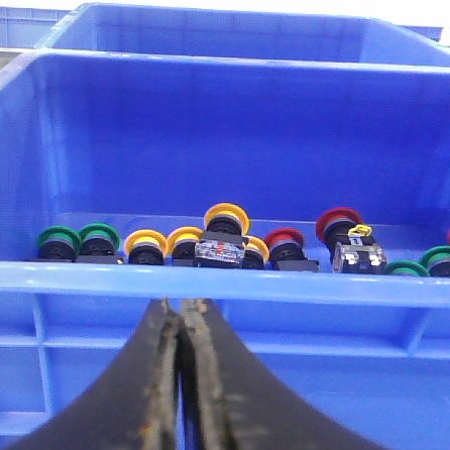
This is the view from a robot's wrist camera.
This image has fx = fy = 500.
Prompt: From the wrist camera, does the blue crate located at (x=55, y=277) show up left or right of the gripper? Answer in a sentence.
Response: Relative to the gripper, the blue crate located at (x=55, y=277) is on the left.

